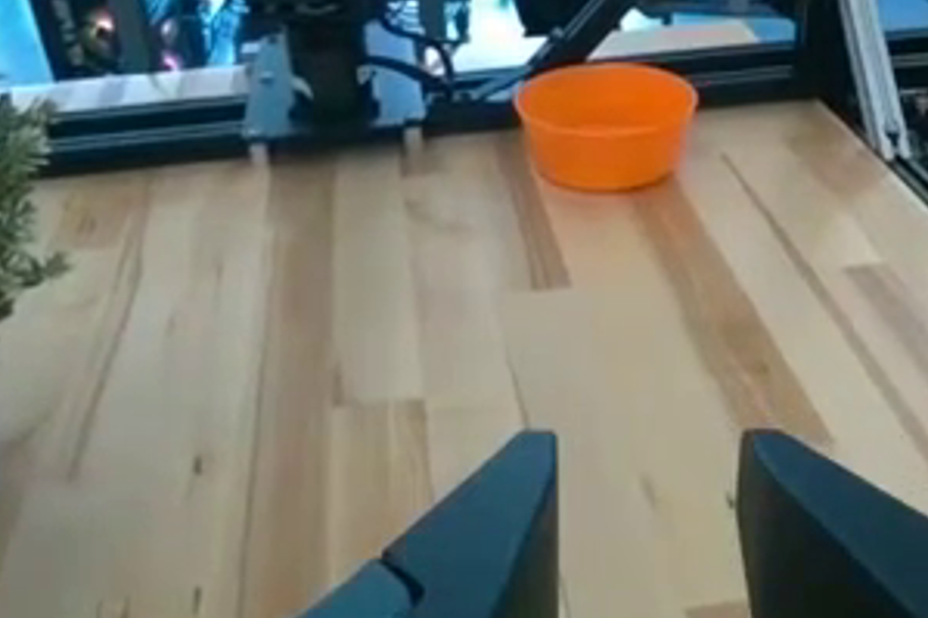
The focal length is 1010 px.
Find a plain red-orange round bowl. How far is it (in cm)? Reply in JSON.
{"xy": [606, 159], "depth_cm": 63.6}
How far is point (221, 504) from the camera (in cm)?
42.6
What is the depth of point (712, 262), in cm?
57.6
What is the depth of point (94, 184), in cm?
68.5
